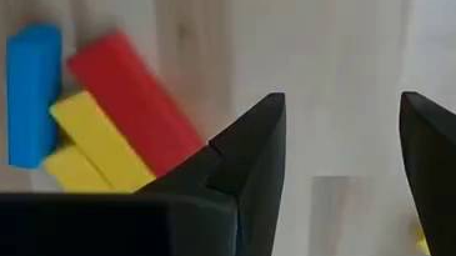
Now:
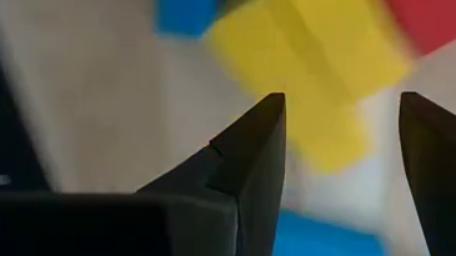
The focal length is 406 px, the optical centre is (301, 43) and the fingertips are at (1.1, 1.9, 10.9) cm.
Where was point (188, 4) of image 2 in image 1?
[26, 150]
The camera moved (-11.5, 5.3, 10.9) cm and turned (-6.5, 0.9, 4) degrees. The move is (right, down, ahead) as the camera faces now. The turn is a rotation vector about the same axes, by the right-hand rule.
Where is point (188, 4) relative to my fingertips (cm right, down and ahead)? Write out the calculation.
In image 1: (26, 150)
Lens distortion: small
With the camera's turn undone = (26, 150) rotated by (6.5, -0.9, -4) degrees = (30, 122)
Disparity in x = 30 - 188 = -158 px
Pixels from centre = 30 - 301 = -271 px
Depth = (focal length * move right - pixels from centre * move ahead) / disparity = (406 * (-11.5) - (-271) * 10.9) / (-158) = (-4669 - (-2953.9)) / (-158) = -1715.1 / (-158) = 10.9 cm
Right of the camera = (x - centre x) * depth / focal length = (188 - 301) * 10.9 / 406 = -3.0 cm
Down from the camera = (y - centre y) * depth / focal length = (4 - 43) * 10.9 / 406 = -1.0 cm
Offset = (right, down, depth) - fingertips = (-3.0, -1.0, 10.9) - (1.1, 1.9, 10.9) = (-4.1, -2.9, 0.0) cm
If I closed now, would that point be between the fingertips? no
